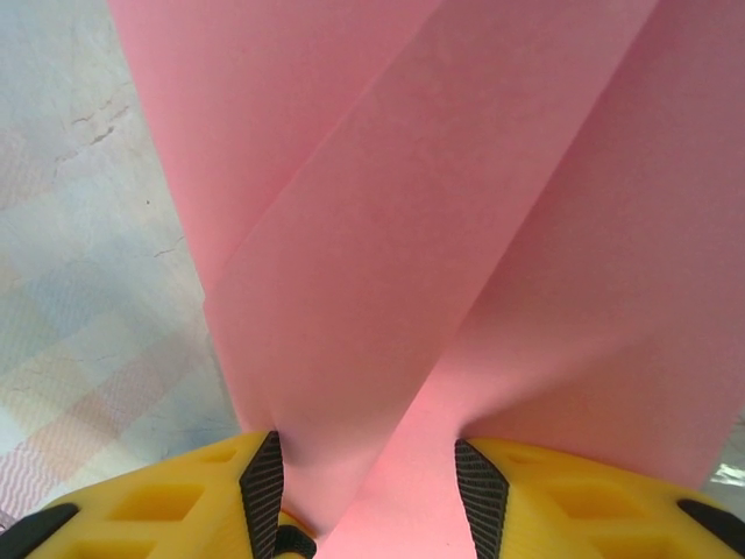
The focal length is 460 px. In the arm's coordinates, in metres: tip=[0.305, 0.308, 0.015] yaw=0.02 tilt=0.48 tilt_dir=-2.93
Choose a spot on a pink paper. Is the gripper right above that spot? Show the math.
Pink paper: at (361, 154)
Where the gripper would land: (374, 453)
Error right in the image ≈ 0.000 m
Error up in the image ≈ 0.062 m
Image right, in the arm's axes = (cos(yaw), sin(yaw)) = (cos(0.02), sin(0.02)) = (1.000, 0.020)
Image up, in the arm's axes = (-sin(yaw), cos(yaw)) = (-0.020, 1.000)
Move = error right × image right + error up × image up = 0.000 × (1.000, 0.020) + 0.062 × (-0.020, 1.000) = (-0.001, 0.062) m
Target = tip + move = (0.305, 0.308) + (-0.001, 0.062) = (0.304, 0.370) m
Distance to move = √((-0.001)² + 0.062²) = 0.062 m
Lined up (within 0.02 m)? 0.062 ≥ 0.02, so no
